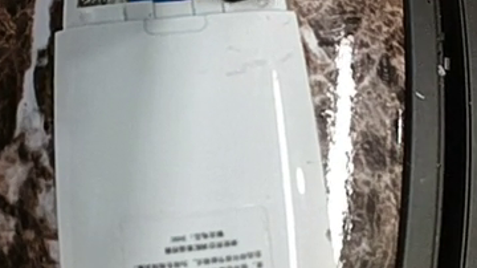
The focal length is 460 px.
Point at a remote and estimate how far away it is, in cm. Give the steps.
Pixel: (186, 199)
Endpoints: (56, 192), (322, 174)
Size in pixels = sqrt((322 - 56)^2 + (192 - 174)^2) = 267 px
Physical size ≈ 5.4 cm
Depth = focal length * physical size / size in pixels = 460 * 5.4 / 267 = 9.3 cm
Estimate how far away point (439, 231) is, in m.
0.10
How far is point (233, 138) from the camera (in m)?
0.09
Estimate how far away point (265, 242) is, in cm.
8.5
